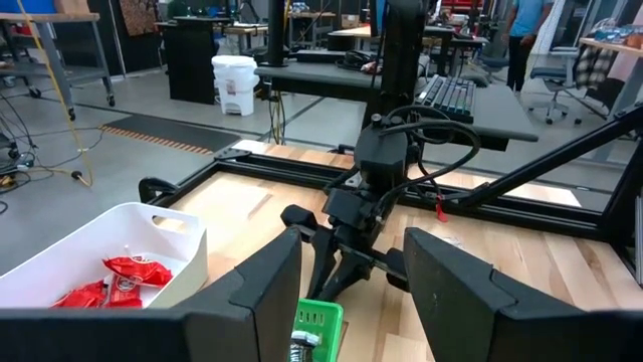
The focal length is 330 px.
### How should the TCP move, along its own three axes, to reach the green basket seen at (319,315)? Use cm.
1.5 cm to the left, 18.2 cm down, 16.7 cm forward.

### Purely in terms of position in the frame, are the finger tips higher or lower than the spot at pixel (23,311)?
Higher.

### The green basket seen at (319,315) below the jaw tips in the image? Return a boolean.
True.

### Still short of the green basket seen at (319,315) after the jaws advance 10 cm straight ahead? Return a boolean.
True

